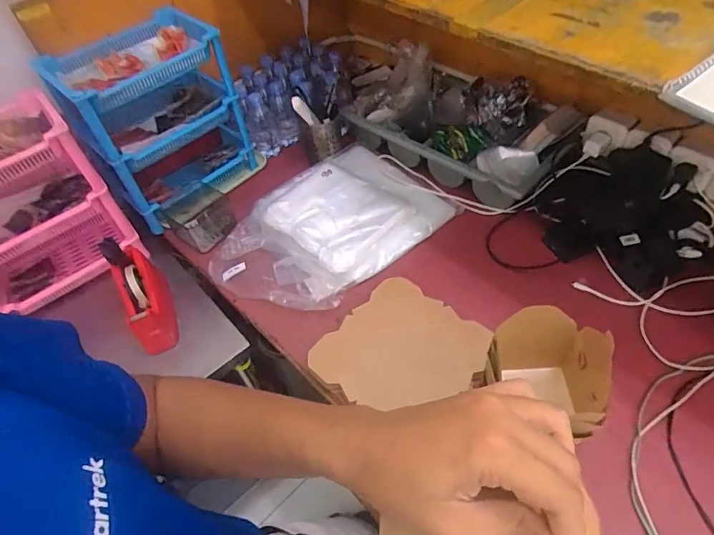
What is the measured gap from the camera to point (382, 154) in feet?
3.76

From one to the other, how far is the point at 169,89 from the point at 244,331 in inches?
21.12

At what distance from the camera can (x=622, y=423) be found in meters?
0.71

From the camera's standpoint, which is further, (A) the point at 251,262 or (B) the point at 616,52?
(A) the point at 251,262

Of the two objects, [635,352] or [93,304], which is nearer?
[635,352]

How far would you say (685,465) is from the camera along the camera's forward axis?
0.66 m

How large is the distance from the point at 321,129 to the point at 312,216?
8.74 inches

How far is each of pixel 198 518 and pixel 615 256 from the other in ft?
2.80

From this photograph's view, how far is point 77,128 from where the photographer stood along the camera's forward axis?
855 mm

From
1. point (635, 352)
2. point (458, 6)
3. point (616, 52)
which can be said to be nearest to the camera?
point (616, 52)

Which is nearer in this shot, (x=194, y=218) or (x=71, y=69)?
(x=71, y=69)

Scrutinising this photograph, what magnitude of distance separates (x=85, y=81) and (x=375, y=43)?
2.598 ft

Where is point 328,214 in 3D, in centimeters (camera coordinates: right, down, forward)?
(-6.0, -11.2, 99.5)

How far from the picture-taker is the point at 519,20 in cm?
66.3

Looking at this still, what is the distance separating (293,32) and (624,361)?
1.04 m

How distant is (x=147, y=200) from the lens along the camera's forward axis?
1.00 meters

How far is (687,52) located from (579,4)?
0.16 m

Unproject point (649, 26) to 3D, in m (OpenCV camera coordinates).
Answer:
(0.380, -0.312, 0.606)

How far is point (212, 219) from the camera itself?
1037 millimetres

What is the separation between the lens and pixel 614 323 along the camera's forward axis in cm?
81.4

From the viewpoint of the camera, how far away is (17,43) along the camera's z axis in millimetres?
821

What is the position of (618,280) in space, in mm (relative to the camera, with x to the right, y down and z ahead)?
(485, 23, 865)

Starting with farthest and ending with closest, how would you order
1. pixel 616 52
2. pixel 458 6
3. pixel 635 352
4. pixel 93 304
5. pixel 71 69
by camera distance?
pixel 93 304 → pixel 71 69 → pixel 635 352 → pixel 458 6 → pixel 616 52
